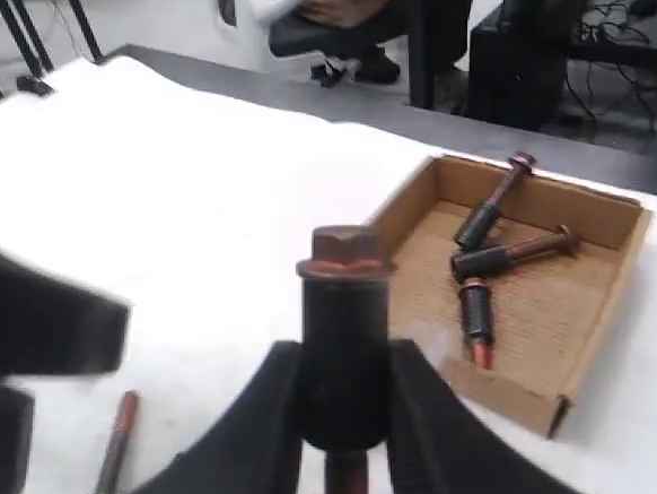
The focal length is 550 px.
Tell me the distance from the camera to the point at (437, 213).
approx. 429 mm

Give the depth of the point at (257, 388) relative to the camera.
approx. 95 mm

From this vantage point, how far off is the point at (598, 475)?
approx. 277 mm

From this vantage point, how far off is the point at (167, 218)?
approx. 474 mm

